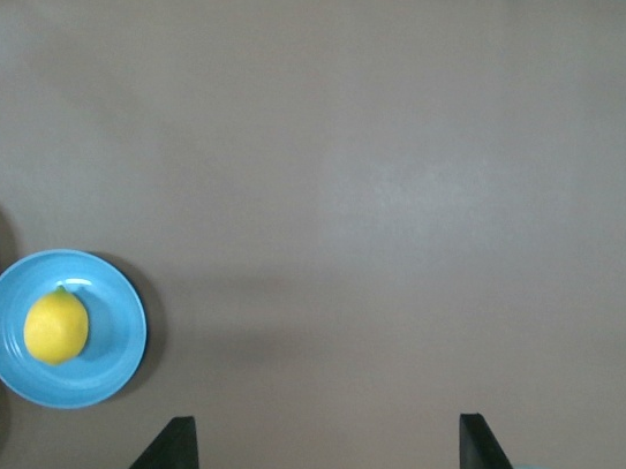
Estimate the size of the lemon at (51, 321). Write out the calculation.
Physical size: about 7.8 cm
Edges: (39, 299), (72, 357)
Apparent size = sqrt((72 - 39)^2 + (357 - 299)^2) = 67 px
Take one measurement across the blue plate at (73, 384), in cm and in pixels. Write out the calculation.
Physical size: about 19.6 cm
Edges: (66, 250), (66, 408)
Apparent size = 408 - 250 = 158 px
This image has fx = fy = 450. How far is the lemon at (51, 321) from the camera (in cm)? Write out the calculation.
Distance = focal length * physical size / apparent size = 450 * 7.8 / 67 = 52.4 cm
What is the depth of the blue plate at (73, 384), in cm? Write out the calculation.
Distance = focal length * physical size / apparent size = 450 * 19.6 / 158 = 55.8 cm
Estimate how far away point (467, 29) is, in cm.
56.1
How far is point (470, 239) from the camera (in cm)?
57.8
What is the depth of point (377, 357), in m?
0.583
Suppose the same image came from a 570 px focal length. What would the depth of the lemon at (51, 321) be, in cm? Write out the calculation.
Distance = focal length * physical size / apparent size = 570 * 7.8 / 67 = 66.4 cm
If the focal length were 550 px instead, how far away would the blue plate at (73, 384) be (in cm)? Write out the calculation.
Distance = focal length * physical size / apparent size = 550 * 19.6 / 158 = 68.2 cm
